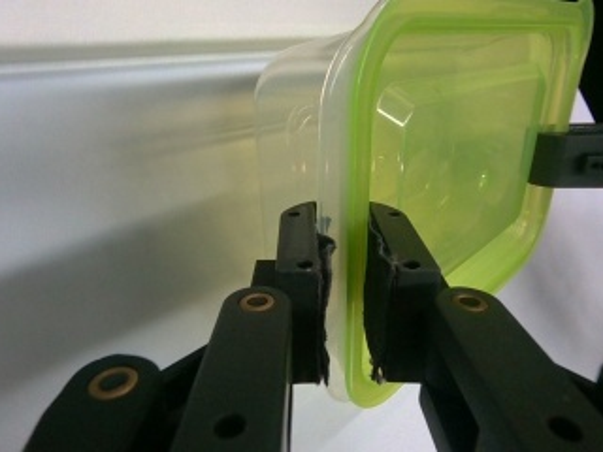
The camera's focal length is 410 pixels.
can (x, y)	not in this picture
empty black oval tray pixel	no empty black oval tray visible
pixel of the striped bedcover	no striped bedcover visible
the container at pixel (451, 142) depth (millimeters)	169
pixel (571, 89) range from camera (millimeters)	179
